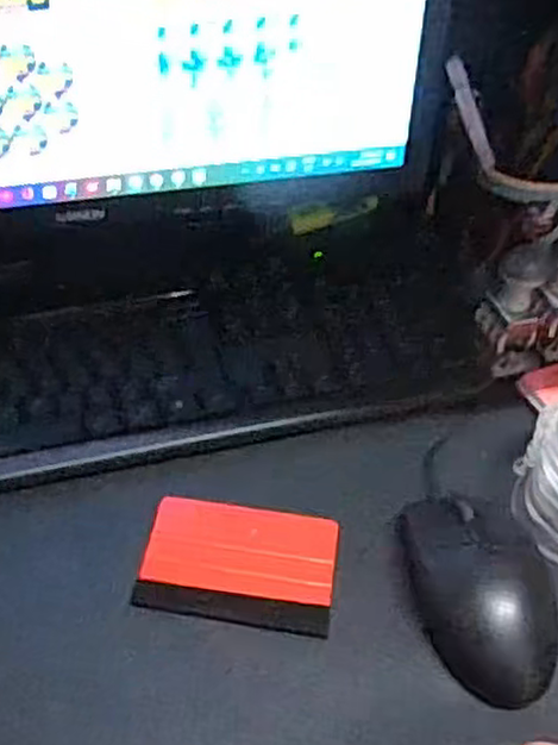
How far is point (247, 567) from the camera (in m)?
0.433
